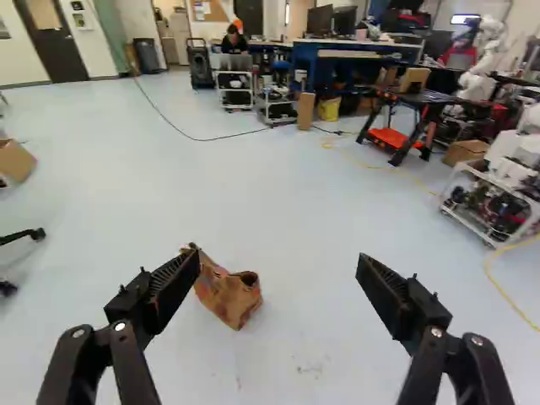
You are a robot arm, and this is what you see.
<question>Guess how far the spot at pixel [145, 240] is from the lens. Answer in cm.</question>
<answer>approximately 138.5 centimeters</answer>
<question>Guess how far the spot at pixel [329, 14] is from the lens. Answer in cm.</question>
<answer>approximately 325.3 centimeters</answer>
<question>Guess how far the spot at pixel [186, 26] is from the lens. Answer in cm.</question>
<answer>approximately 647.7 centimeters</answer>
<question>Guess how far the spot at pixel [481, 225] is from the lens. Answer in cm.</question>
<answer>approximately 142.9 centimeters</answer>
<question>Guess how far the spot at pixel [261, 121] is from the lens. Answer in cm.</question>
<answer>approximately 327.4 centimeters</answer>
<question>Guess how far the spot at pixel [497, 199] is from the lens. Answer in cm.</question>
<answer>approximately 122.4 centimeters</answer>
